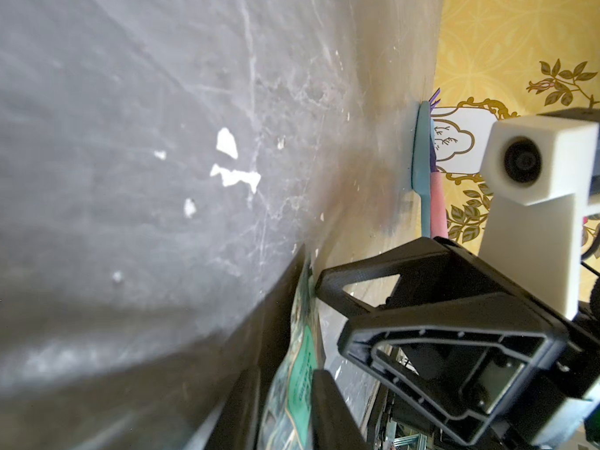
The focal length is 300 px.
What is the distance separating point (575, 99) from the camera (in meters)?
0.551

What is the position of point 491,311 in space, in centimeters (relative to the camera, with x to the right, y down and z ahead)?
(8.0, 3.4, 13.0)

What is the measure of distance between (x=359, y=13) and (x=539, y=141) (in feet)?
0.364

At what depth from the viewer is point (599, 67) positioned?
0.529m

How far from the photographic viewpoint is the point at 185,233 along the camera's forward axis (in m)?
0.075

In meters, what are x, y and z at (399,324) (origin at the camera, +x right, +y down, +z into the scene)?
(0.040, 0.038, 0.123)

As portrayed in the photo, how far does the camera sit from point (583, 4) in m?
0.522

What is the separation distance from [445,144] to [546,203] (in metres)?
0.568

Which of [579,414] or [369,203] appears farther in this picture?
[369,203]

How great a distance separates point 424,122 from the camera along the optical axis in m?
0.438

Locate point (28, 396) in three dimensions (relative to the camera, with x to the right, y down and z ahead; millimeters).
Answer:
(-47, 28, 48)

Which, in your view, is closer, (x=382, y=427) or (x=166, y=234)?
(x=166, y=234)

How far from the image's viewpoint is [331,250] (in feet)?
0.586

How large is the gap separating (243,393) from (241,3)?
0.334 feet

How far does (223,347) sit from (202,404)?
0.64 inches

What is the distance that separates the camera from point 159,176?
65 millimetres

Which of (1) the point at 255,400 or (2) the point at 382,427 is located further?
(2) the point at 382,427

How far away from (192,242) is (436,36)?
1.958 ft

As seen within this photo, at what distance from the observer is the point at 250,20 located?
0.086 m

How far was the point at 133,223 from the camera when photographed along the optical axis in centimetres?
6.1

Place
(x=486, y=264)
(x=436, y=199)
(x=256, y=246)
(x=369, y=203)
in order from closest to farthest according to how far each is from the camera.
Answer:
(x=256, y=246)
(x=486, y=264)
(x=369, y=203)
(x=436, y=199)

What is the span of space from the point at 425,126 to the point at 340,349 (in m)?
0.397

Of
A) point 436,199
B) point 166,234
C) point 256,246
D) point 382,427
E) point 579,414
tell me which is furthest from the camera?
point 436,199
